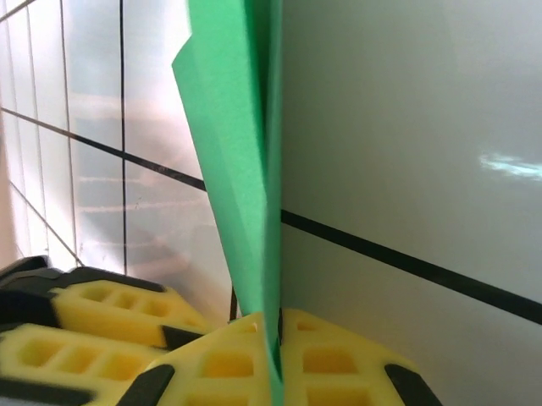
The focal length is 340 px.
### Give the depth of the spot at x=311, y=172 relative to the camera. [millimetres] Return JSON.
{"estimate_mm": 93}

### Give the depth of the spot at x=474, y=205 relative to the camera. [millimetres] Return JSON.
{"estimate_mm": 66}

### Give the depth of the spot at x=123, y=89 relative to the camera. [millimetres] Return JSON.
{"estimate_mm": 172}

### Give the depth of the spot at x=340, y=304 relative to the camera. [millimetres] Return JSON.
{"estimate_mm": 92}

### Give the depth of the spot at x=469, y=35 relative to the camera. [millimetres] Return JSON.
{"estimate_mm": 63}

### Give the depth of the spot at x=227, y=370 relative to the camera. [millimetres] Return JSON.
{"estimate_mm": 71}

